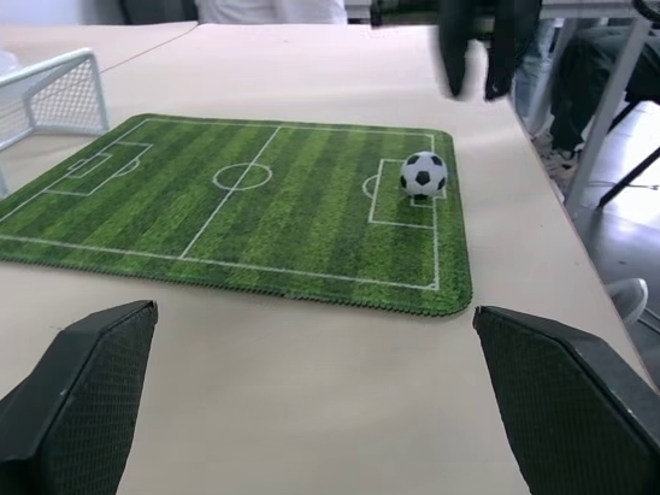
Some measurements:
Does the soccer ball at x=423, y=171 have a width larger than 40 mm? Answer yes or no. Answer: No
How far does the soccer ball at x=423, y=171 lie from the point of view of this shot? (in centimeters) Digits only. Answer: 22.4
